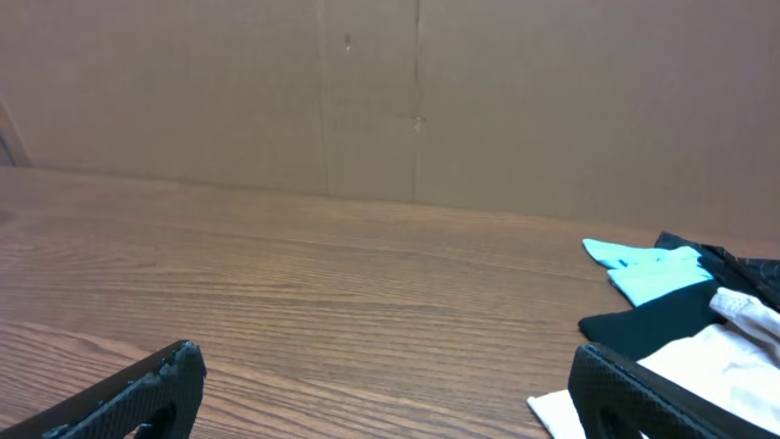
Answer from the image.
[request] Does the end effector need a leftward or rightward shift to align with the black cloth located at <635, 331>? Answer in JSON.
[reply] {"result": "right"}
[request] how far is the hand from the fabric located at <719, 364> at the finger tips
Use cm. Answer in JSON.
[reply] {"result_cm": 34.7}
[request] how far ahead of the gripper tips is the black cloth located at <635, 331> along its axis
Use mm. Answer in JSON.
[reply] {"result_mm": 212}
